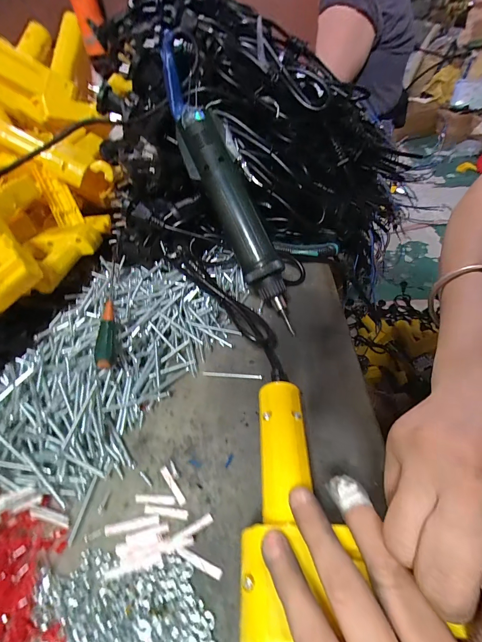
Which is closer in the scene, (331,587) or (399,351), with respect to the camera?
(331,587)

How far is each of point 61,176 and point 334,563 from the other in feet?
1.649

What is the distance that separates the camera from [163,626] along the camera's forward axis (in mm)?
180

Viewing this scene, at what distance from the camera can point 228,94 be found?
0.349 meters

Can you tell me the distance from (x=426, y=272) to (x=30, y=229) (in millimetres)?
1743

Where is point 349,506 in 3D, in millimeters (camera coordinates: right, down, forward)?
(57, 98, 165)

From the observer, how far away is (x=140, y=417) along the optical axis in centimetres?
27.6

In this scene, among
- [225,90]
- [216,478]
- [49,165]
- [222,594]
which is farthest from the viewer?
[49,165]

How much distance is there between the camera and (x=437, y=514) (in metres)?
0.124

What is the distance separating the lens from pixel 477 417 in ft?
0.472

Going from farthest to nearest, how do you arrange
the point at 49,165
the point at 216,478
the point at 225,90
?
1. the point at 49,165
2. the point at 225,90
3. the point at 216,478

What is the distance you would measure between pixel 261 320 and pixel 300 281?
0.098m

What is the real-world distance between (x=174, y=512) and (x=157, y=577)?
36mm

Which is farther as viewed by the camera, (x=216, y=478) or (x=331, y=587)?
(x=216, y=478)

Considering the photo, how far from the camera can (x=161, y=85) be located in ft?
1.098

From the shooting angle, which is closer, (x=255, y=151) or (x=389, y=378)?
(x=255, y=151)

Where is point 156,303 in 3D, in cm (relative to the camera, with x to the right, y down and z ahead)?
(-8.9, -1.9, 33.2)

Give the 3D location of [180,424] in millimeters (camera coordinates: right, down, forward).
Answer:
(-52, 89, 268)

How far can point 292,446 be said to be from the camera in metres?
0.209

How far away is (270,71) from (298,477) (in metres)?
0.429

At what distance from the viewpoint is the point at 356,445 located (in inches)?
9.60

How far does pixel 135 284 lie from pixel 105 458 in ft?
0.584

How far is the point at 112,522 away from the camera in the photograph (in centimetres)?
22.6
